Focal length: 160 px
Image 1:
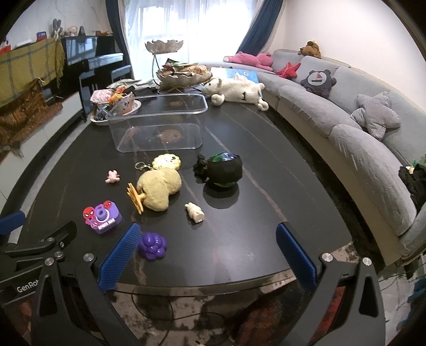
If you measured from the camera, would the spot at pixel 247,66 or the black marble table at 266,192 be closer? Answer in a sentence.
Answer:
When the spot at pixel 247,66 and the black marble table at 266,192 are compared by distance to the camera, the closer is the black marble table at 266,192.
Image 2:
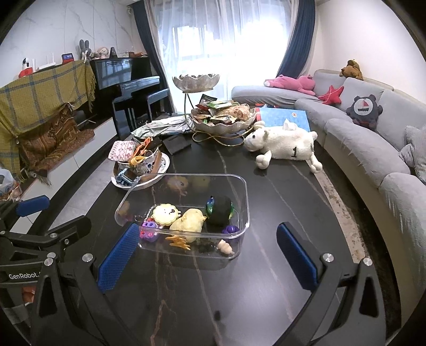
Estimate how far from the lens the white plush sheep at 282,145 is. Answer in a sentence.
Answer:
The white plush sheep at 282,145 is at a depth of 510 millimeters.
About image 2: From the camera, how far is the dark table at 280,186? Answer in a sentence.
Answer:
Measured from the camera, the dark table at 280,186 is 432 millimeters away.
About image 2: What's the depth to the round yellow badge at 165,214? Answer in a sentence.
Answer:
The camera is separated from the round yellow badge at 165,214 by 336 millimeters.
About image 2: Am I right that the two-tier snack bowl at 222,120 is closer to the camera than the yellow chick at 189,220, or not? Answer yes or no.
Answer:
no
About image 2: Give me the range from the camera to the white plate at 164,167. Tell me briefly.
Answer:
The depth of the white plate at 164,167 is 515 millimeters.
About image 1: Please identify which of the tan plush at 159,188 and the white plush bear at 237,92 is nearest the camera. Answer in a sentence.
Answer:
The tan plush at 159,188 and the white plush bear at 237,92 differ in depth, and the closer of them is the tan plush.
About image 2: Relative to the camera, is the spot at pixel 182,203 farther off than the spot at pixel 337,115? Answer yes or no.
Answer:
no
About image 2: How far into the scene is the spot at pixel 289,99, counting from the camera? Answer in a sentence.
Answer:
Along the camera's viewing axis, the spot at pixel 289,99 is 1604 millimeters out.
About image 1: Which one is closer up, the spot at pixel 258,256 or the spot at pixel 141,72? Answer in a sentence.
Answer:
Comparing the spot at pixel 258,256 with the spot at pixel 141,72, the nearer to the camera is the spot at pixel 258,256.
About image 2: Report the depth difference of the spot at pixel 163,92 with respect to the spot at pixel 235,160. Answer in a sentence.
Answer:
The front-to-back separation from the spot at pixel 235,160 back to the spot at pixel 163,92 is 1637 millimeters.
